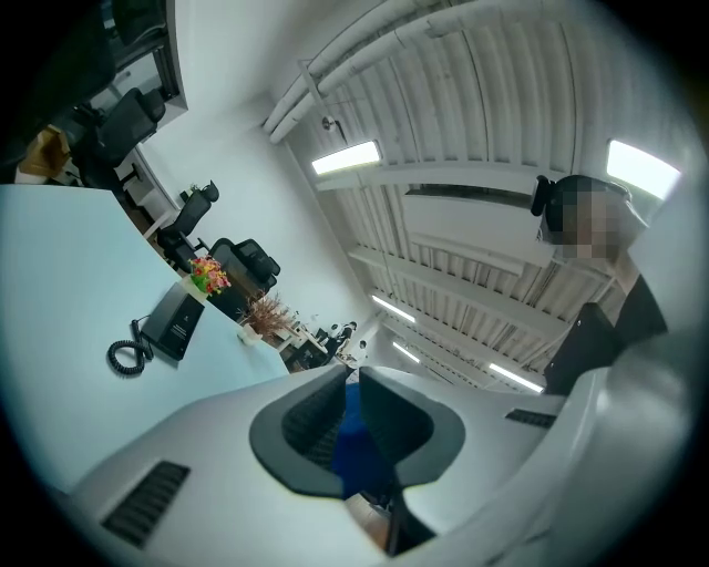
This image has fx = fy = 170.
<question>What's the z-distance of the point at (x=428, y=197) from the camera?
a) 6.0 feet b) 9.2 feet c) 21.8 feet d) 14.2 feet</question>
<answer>a</answer>
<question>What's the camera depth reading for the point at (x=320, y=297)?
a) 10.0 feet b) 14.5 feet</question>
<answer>b</answer>
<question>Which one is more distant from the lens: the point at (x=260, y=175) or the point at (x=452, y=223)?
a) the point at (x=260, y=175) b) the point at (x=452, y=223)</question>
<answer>a</answer>
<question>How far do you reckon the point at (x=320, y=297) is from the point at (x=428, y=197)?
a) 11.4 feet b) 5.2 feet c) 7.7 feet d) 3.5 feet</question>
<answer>a</answer>
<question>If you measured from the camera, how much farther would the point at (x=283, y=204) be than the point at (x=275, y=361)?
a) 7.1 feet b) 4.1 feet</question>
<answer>a</answer>
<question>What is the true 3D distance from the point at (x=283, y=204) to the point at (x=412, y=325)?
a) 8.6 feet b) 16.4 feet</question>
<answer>b</answer>
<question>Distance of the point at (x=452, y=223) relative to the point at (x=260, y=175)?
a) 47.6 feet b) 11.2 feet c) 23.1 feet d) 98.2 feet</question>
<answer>b</answer>
